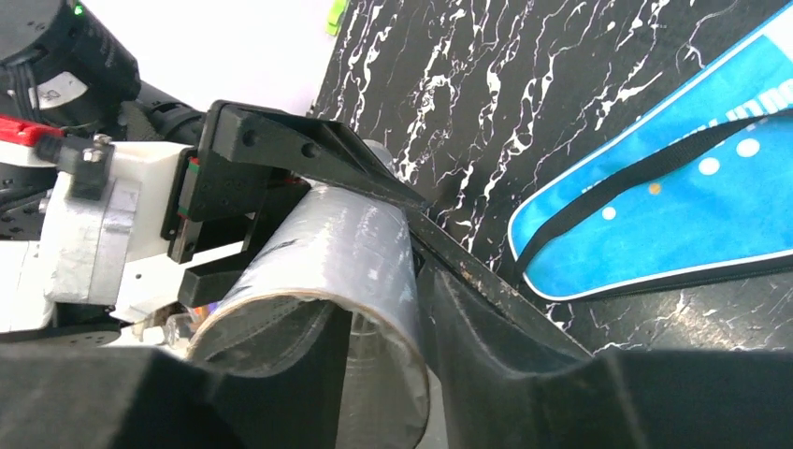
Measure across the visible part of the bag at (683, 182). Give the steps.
Real size ≈ 13.9 cm
Endpoints: (637, 120), (751, 274)
Size in the image = √((751 - 637)² + (274 - 120)²) = 192 px
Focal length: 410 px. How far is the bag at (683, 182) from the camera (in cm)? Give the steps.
Depth = focal length × real size / size in the image = 410 × 13.9 / 192 = 29.7 cm
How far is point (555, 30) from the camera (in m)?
0.392
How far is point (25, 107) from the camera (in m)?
0.187
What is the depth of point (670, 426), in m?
0.030
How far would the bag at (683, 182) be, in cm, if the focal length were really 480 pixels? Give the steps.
Depth = focal length × real size / size in the image = 480 × 13.9 / 192 = 34.8 cm
